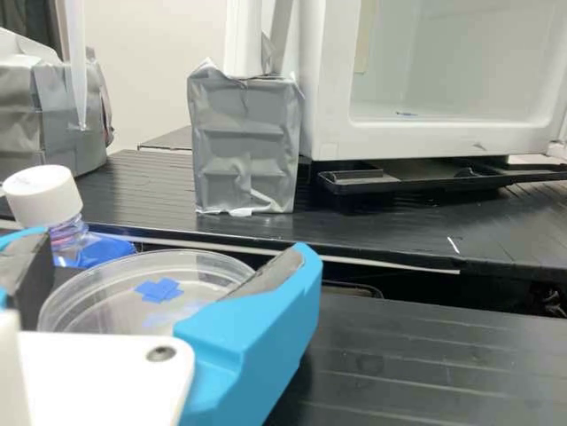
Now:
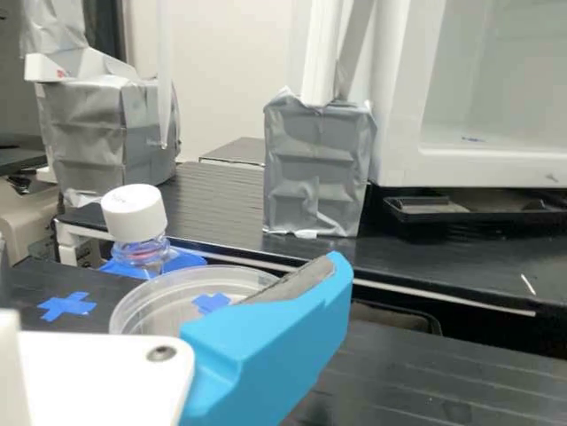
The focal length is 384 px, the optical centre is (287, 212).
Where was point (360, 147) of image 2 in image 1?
[288, 120]
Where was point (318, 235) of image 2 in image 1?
[253, 212]
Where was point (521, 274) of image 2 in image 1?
[447, 236]
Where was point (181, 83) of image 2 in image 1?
[122, 73]
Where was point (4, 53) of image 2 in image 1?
out of view
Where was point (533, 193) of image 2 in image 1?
[463, 161]
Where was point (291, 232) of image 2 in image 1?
[226, 211]
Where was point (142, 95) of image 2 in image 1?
[59, 76]
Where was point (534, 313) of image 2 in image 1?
[459, 271]
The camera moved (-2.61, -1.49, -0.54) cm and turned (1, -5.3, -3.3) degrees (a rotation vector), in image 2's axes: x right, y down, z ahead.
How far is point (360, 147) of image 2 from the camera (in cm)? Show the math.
In image 1: (288, 120)
Lens distortion: small
With the camera's turn undone = (288, 120) rotated by (-1, 5.3, 3.3) degrees = (329, 128)
Parallax in x = 329 - 360 = -31 px
Pixels from centre = 329 - 287 = 42 px
Depth = (focal length * move right - pixels from centre * move ahead) / parallax = (384 * (-2.61) - 42 * (-0.54)) / (-31) = (-1002.24 - (-22.68)) / (-31) = -979.56 / (-31) = 31.6 cm
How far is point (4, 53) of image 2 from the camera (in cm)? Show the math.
In image 1: out of view, so can't triangulate
Estimated depth ≈ 109.8 cm
